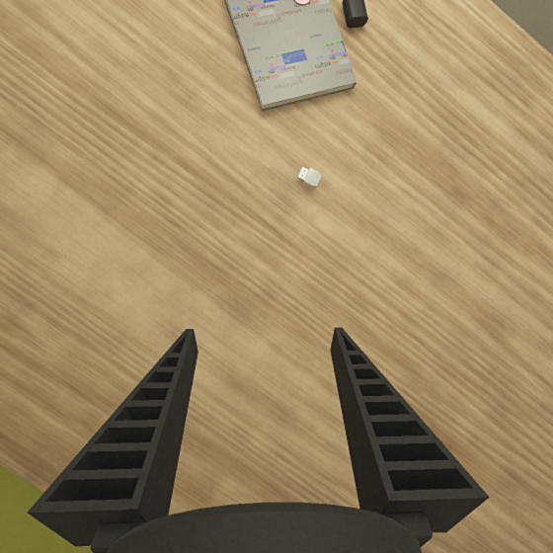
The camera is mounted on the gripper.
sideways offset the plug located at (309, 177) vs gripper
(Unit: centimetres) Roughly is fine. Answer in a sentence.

Taken left-right from the claw, the plug located at (309, 177) is located 6cm to the right.

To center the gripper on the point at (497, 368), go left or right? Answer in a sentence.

With the gripper as reference, the point at (497, 368) sits to the right.

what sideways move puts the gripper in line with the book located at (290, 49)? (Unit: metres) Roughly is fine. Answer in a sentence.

Seen from the wrist camera, the book located at (290, 49) is offset from the fingertips by 0.04m to the right.

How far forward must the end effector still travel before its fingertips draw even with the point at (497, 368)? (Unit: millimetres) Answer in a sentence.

Along where the gripper points, the separation between its tips and the point at (497, 368) is 138mm.

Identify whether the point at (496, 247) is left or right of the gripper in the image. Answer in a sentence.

The point at (496, 247) is positioned to the gripper's right.

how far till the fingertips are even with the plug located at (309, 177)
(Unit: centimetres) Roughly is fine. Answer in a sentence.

Along where the gripper points, the separation between its tips and the plug located at (309, 177) is 27cm.

